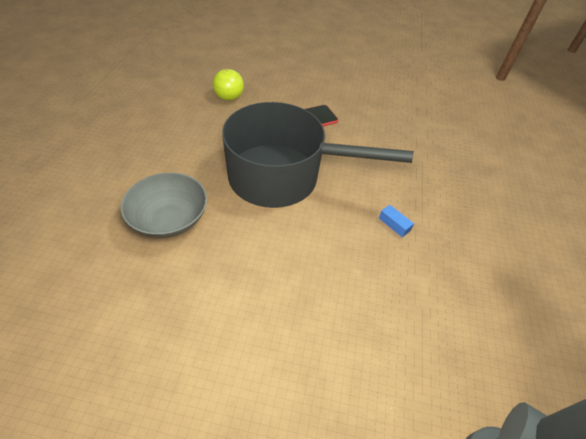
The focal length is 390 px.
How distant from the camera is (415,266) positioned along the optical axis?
71.6 cm

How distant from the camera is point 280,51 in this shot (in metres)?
1.194

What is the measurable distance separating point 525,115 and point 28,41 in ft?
4.677

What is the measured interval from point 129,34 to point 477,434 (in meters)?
1.329

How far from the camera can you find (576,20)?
4.863 feet

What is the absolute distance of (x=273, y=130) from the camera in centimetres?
87.5

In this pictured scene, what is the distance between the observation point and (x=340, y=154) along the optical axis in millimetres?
737

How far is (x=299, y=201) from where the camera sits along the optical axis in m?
0.801

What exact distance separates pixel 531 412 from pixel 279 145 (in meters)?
0.679

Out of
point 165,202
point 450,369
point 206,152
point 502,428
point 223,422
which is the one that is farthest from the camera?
point 206,152

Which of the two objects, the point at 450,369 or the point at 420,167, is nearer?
the point at 450,369

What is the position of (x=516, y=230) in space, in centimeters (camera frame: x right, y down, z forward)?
(45.1, 2.3, 78.7)

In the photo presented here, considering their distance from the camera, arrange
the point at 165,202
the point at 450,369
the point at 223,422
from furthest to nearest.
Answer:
the point at 165,202 → the point at 450,369 → the point at 223,422

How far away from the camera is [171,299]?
644mm

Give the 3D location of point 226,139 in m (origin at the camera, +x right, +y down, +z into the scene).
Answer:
(-0.134, -0.162, 0.789)

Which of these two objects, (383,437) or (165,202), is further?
(165,202)

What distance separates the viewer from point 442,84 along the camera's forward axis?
1129 millimetres

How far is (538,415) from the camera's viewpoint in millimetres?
415

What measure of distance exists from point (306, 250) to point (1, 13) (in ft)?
4.255

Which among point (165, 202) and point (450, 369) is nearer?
point (450, 369)

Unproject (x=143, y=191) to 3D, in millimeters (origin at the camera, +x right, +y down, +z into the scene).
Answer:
(-287, -54, 752)

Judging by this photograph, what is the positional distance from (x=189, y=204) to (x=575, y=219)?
2.613 ft

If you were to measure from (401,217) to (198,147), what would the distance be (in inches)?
18.67
